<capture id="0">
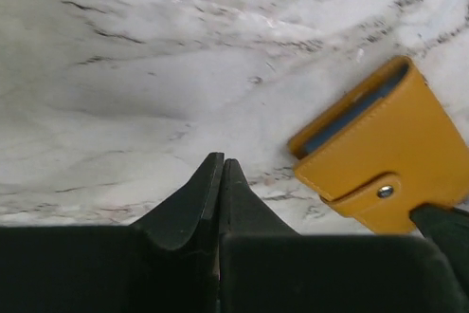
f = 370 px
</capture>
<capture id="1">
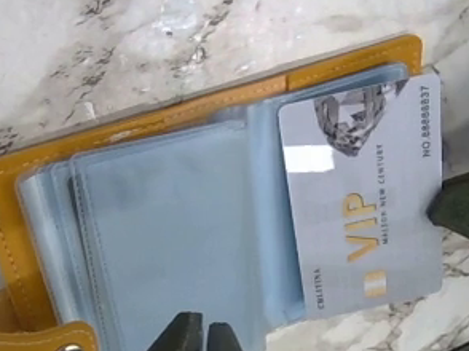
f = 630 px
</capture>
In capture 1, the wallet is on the left.
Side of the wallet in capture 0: right.
